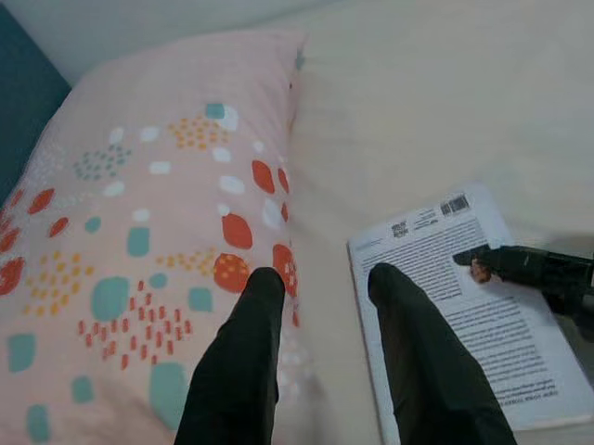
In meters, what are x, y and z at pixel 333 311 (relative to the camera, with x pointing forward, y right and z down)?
(0.342, 0.028, 0.079)

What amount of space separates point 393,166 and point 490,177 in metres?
0.10

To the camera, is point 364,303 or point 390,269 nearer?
point 390,269

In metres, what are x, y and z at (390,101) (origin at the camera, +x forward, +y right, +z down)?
(0.507, 0.118, -0.163)

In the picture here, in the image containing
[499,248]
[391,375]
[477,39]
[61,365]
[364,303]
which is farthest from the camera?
[477,39]

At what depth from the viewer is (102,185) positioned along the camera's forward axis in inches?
12.27

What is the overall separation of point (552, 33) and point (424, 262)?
1.303 ft

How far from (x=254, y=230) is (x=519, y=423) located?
0.23 meters

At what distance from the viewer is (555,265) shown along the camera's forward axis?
247mm

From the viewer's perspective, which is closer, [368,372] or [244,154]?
[368,372]

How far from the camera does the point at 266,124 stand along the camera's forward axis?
398mm

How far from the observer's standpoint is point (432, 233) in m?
0.36

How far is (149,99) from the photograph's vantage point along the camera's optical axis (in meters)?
0.40

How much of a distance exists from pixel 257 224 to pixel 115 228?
0.10 m

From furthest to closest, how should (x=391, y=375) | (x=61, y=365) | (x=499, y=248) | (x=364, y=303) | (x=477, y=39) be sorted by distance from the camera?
1. (x=477, y=39)
2. (x=364, y=303)
3. (x=499, y=248)
4. (x=61, y=365)
5. (x=391, y=375)

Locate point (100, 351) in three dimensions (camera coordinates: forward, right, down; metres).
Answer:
(0.223, -0.119, 0.076)

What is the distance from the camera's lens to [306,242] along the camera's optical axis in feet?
1.31

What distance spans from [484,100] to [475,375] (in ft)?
1.54

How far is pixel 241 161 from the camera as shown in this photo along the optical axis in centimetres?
33.9

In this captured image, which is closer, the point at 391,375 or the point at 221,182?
the point at 391,375

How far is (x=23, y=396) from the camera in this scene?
0.23 metres

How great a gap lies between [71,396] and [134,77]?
1.182 ft

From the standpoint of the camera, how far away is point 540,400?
257 mm
